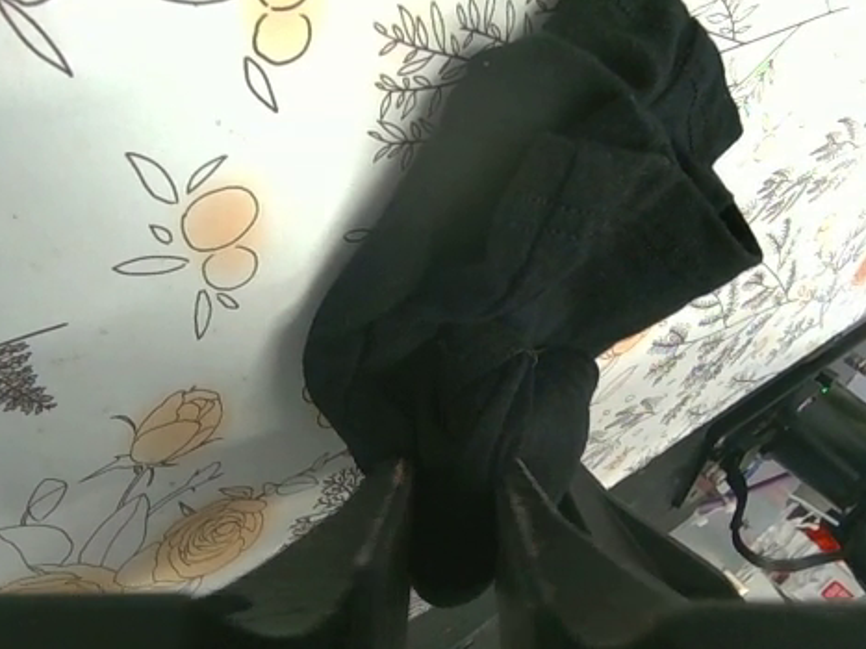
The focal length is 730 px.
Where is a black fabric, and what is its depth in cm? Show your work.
Location: (560, 216)
Edges: (359, 464), (713, 45)
Size in the image = sqrt((713 - 359)^2 + (464 - 45)^2) = 549 px
True size ≈ 11.0 cm
Depth = focal length * true size / size in the image = 730 * 11.0 / 549 = 14.6 cm
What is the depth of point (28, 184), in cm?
9.3
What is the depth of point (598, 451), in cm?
29.3
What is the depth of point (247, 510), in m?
0.168
